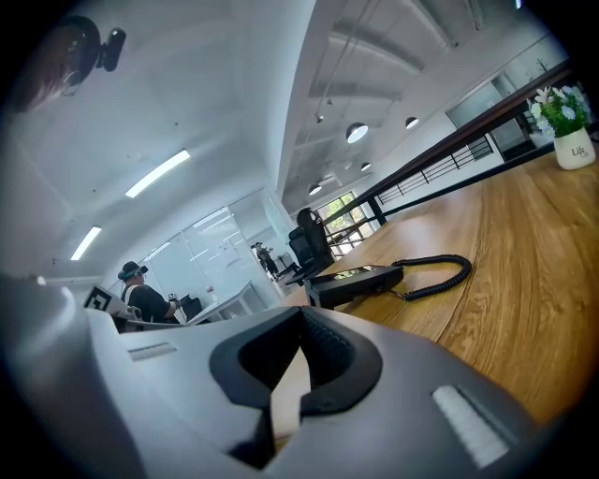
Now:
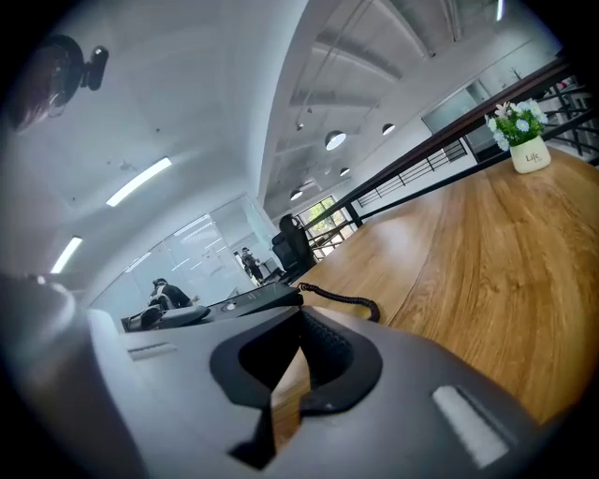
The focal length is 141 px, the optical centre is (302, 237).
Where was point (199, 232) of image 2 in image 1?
[218, 224]
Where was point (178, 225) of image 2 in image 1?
[197, 217]
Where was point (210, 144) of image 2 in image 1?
[228, 137]
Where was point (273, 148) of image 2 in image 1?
[292, 141]
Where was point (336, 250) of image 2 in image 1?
[357, 248]
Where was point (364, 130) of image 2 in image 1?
[386, 123]
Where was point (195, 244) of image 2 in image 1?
[212, 236]
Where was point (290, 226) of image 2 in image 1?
[308, 221]
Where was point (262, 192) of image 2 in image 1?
[281, 186]
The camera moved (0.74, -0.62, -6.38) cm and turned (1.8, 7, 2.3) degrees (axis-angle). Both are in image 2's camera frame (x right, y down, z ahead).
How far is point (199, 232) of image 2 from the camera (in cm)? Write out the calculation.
Same point in image 1: (218, 224)
Lens distortion: too large to triangulate
Depth by eye ≈ 257.5 cm
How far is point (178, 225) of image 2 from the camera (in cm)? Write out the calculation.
Same point in image 1: (197, 217)
Lens distortion: too large to triangulate
Depth by eye ≈ 239.6 cm
